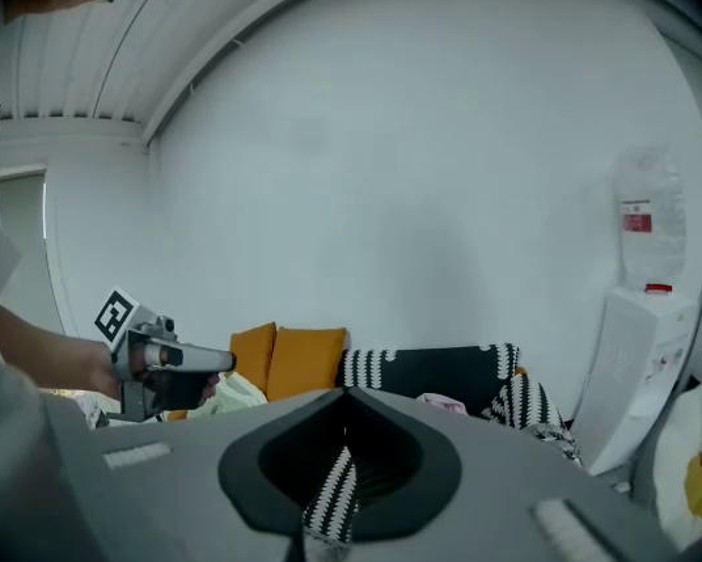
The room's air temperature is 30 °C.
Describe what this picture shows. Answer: A wide-angle view from a gripper shows a pale-walled room with orange cushions, black-and-white patterned fabric, a water dispenser on the right, and a person's hand holding a device with a square marker on the left.
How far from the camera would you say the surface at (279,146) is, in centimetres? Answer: ~97 cm
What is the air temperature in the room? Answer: The air temperature in the room is 30 °C.
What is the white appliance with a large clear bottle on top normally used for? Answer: It is normally used for dispensing drinking water.
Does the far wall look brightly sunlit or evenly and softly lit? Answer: Evenly and softly lit
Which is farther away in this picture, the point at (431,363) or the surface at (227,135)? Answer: The surface at (227,135)
